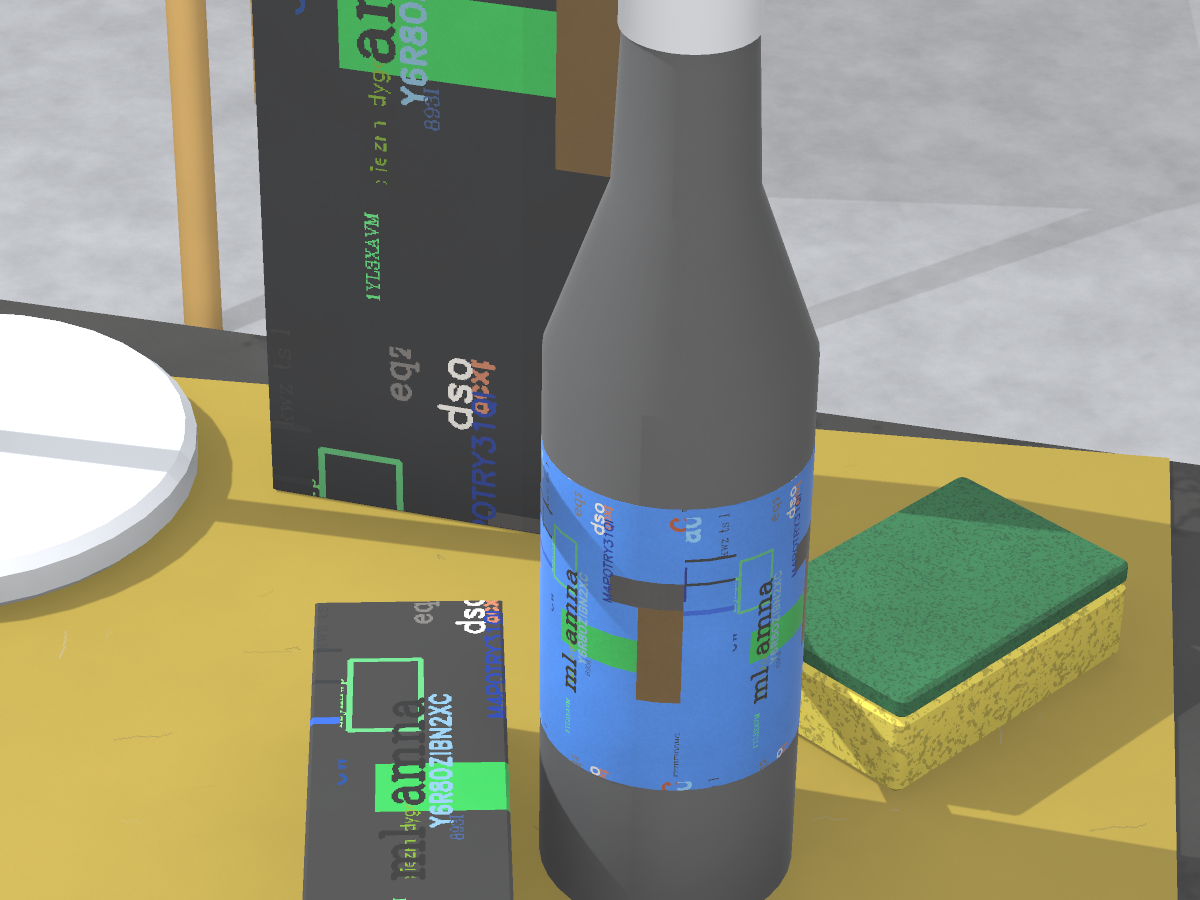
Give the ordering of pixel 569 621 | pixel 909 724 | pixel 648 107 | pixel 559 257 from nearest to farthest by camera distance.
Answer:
pixel 648 107, pixel 569 621, pixel 909 724, pixel 559 257

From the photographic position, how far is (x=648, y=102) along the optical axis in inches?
27.08

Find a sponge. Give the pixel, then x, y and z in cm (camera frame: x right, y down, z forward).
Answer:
(948, 628), at (8.6, 4.4, 83.3)

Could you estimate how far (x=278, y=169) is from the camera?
879mm

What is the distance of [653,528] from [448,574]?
187 mm

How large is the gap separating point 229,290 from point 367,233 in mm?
1690

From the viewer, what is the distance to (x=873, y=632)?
2.726 ft

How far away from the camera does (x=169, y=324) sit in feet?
3.321

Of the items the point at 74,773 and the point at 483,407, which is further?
the point at 483,407

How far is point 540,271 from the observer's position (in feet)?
2.866

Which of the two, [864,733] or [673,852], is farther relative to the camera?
[864,733]

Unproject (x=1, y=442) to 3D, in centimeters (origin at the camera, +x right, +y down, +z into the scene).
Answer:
(-16.3, -0.2, 92.7)

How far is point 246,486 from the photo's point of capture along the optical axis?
3.070ft

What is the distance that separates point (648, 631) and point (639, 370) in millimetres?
64

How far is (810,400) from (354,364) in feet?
0.689

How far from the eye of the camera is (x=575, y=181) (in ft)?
2.811

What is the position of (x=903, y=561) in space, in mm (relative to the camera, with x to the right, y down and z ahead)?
(77, 28, 857)

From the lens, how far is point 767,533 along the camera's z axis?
2.397ft
